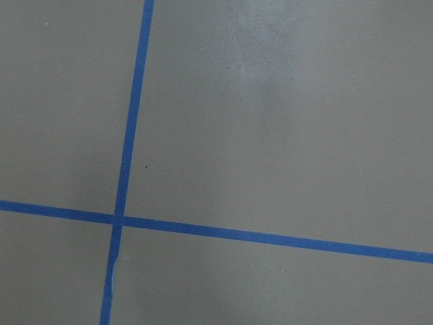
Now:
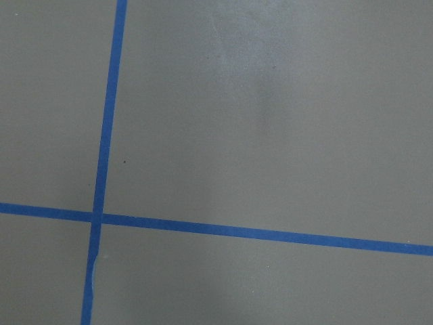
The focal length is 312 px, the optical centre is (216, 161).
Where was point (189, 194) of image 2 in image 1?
[208, 199]
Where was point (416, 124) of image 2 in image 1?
[429, 136]
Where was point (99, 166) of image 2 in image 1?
[122, 171]
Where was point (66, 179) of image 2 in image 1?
[89, 182]
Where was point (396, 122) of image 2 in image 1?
[410, 133]
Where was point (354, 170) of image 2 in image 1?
[368, 179]
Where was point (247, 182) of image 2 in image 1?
[264, 189]
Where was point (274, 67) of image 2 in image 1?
[292, 78]
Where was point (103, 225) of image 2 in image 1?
[124, 227]
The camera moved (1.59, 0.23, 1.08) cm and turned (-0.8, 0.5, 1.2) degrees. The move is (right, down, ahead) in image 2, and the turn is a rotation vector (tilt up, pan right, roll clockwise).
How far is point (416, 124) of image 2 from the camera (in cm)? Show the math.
Same point in image 1: (429, 136)
Lens distortion: small
Corrected for the turn = (429, 136) rotated by (0.8, -0.5, -1.2) degrees = (425, 127)
Shift in x = 425 - 416 = 9 px, too small to triangulate
Depth ≈ 32.2 cm
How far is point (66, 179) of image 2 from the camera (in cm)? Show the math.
Same point in image 1: (89, 182)
Lens distortion: small
Corrected for the turn = (89, 182) rotated by (0.8, -0.5, -1.2) degrees = (86, 180)
Shift in x = 86 - 66 = 20 px
Pixels from centre = 86 - 216 = -130 px
Depth = (focal length · move right - pixels from centre · move ahead) / shift = (312 · 1.59 - (-130) · 1.08) / 20 = (496.08 - (-140.4)) / 20 = 636.48 / 20 = 31.8 cm
